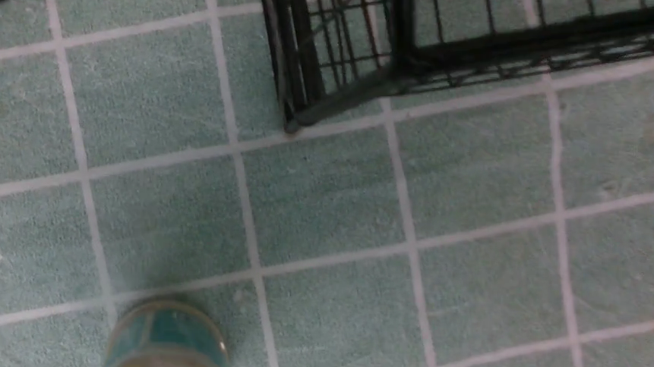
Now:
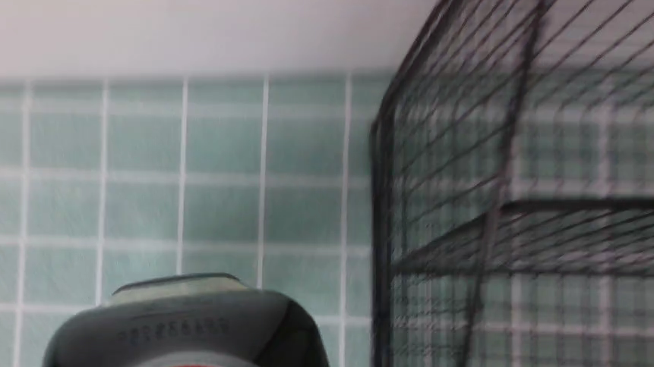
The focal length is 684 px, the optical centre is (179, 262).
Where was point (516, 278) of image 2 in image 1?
out of view
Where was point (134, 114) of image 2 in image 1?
out of view
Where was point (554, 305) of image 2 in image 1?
out of view
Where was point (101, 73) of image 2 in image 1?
out of view
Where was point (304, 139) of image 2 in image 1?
out of view
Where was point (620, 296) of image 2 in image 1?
out of view
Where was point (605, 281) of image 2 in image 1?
out of view
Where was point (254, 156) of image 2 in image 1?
out of view
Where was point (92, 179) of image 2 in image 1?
out of view
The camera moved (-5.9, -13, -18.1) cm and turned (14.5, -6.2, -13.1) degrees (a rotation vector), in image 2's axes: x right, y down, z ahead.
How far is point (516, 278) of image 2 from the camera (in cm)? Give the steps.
Match in image 1: out of view, so can't triangulate
Depth by eye ≈ 40.4 cm
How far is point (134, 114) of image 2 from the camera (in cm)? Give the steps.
Match in image 1: out of view, so can't triangulate
Depth by eye ≈ 44.1 cm
